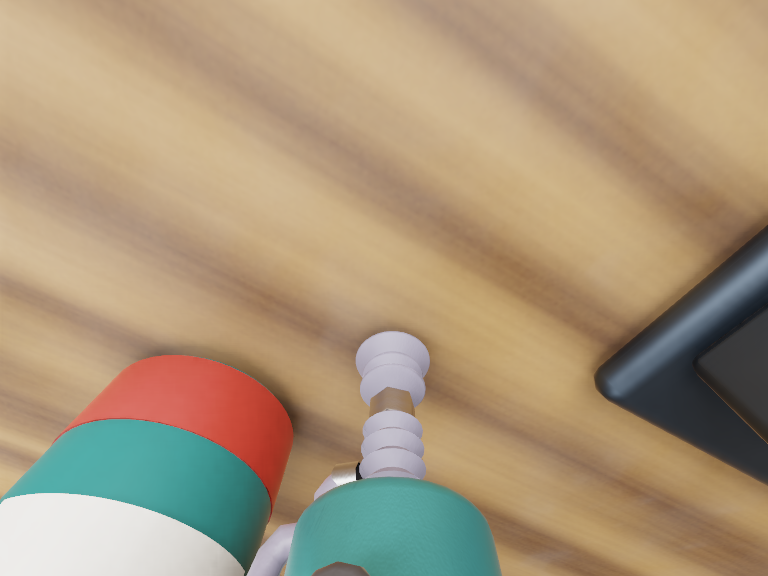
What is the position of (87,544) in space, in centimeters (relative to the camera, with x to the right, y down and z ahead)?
(-5.9, 5.1, 7.3)

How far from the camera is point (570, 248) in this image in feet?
0.344

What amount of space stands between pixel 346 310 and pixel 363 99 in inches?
2.43

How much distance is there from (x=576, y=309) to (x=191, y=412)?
0.120 m

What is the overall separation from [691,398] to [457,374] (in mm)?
72

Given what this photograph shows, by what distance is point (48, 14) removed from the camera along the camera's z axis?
0.271 ft

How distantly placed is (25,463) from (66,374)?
0.235ft

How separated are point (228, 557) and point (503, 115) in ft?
0.418

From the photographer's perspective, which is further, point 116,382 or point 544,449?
point 544,449

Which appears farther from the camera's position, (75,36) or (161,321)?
(161,321)

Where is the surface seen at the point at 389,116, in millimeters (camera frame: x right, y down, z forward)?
(1, -43, 90)

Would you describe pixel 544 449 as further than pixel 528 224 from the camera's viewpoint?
Yes

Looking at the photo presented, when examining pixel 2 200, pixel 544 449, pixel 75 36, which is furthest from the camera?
pixel 544 449

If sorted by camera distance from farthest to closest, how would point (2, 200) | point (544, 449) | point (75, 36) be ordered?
point (544, 449)
point (2, 200)
point (75, 36)

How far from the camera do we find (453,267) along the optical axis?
0.109 m

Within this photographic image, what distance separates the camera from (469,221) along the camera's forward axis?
102mm

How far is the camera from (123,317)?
0.124 metres

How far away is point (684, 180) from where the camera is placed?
0.094 m

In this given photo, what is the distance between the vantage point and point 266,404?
12.3 cm

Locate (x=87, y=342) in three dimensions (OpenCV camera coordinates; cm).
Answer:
(-10.6, 2.0, 13.0)

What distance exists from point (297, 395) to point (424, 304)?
63mm

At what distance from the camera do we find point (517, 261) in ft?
0.353

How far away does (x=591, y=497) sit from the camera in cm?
16.3
